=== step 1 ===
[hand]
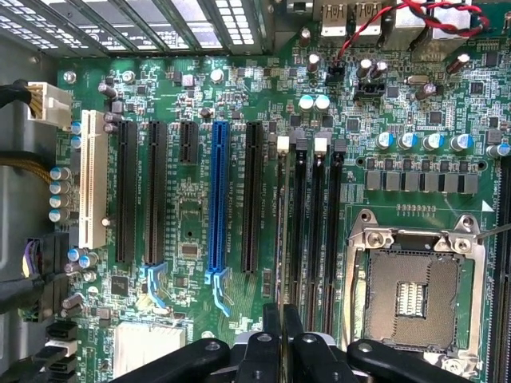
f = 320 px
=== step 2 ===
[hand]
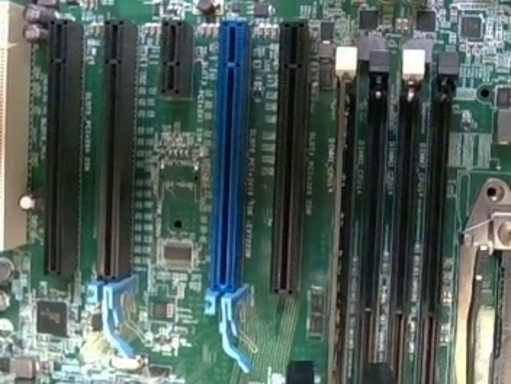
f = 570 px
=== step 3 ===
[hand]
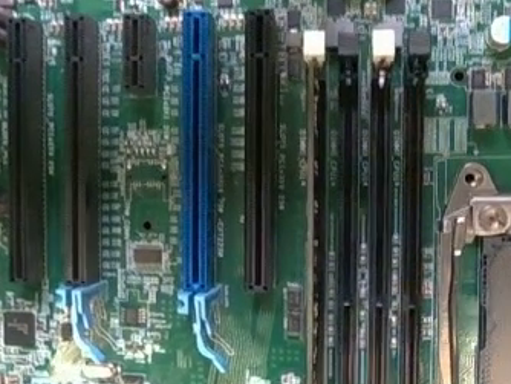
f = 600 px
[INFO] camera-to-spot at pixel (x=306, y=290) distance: 197 mm
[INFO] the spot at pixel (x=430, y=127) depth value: 192 mm
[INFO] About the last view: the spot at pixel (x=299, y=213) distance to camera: 199 mm
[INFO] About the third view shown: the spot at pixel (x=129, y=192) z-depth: 208 mm
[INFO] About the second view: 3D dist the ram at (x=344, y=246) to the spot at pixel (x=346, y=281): 12 mm
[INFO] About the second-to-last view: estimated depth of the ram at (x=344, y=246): 193 mm
